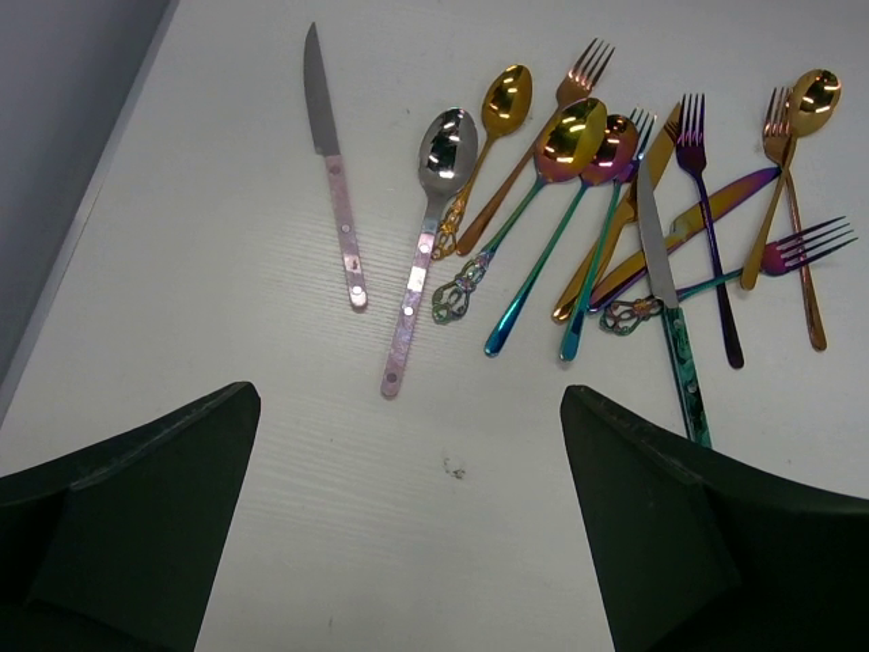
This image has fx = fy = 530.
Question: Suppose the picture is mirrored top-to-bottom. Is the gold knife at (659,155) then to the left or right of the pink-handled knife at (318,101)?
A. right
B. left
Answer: A.

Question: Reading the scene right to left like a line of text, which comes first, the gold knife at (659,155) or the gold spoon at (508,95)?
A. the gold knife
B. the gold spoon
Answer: A.

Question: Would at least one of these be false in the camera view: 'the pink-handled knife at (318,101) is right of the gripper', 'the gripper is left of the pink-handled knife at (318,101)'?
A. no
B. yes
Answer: B.

